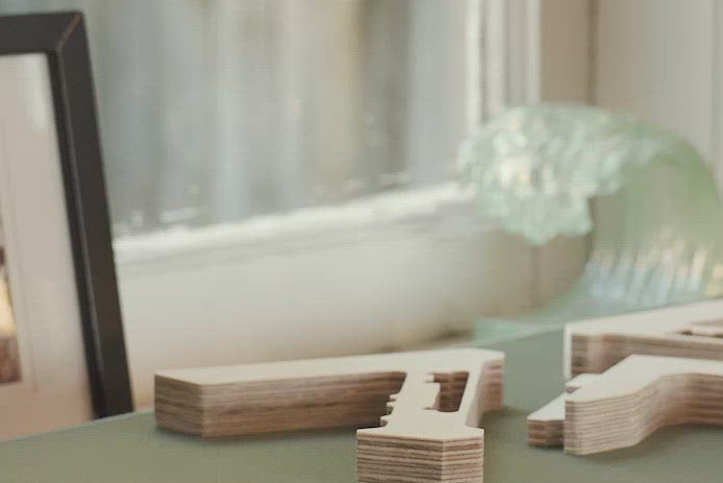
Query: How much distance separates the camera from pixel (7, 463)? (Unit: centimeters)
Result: 87.7
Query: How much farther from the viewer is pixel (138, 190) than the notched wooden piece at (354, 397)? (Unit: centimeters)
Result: 24.3
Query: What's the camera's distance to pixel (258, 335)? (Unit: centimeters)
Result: 120.1
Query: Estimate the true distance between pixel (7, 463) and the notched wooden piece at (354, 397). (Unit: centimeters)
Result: 13.0
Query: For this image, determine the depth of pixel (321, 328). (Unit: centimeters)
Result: 123.2
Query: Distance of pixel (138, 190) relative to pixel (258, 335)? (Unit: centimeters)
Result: 9.4
